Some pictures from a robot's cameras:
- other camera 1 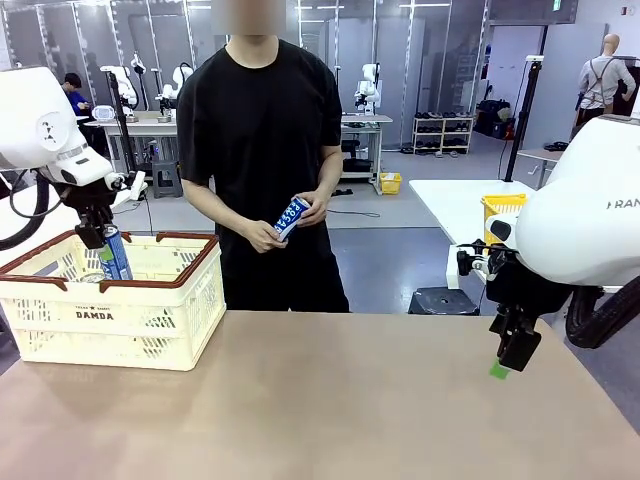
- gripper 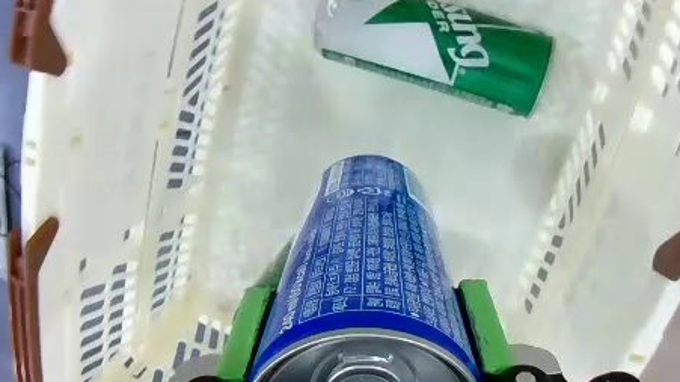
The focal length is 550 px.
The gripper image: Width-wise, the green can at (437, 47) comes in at 48 millimeters.
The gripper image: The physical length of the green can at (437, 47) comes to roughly 133 millimeters.
